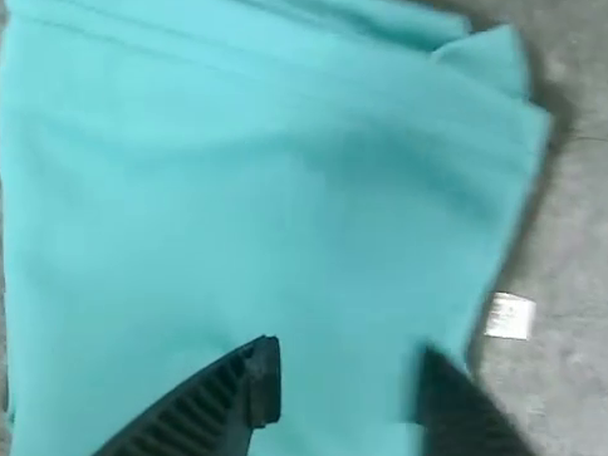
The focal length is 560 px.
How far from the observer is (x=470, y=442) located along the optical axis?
3.59 inches

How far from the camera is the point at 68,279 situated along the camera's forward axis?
191 mm

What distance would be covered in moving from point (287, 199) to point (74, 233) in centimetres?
7.1

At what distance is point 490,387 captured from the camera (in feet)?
0.757

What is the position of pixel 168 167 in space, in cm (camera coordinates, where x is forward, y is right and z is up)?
(18.7, -4.4, 2.0)

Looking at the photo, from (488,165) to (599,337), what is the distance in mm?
97

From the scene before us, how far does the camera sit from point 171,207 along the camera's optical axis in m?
0.188

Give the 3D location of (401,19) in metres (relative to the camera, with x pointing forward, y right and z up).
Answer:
(0.184, 0.031, 0.066)

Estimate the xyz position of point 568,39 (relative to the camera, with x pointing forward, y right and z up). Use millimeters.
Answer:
(205, 95, 67)

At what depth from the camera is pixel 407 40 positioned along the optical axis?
0.186 meters

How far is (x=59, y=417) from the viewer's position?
7.75 inches

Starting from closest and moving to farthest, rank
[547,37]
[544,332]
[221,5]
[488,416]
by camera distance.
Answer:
[488,416]
[221,5]
[547,37]
[544,332]

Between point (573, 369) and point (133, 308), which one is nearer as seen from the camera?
point (133, 308)

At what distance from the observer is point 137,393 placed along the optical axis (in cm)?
19.6

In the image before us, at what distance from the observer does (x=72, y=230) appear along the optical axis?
18.9 cm

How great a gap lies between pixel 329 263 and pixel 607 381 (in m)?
0.138

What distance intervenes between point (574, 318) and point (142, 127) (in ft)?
0.597

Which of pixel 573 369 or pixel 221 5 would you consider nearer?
pixel 221 5

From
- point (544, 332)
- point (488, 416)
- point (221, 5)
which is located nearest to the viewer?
point (488, 416)

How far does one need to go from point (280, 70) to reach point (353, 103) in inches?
1.00

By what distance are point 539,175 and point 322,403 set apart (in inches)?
4.66

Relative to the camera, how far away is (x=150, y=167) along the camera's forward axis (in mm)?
187
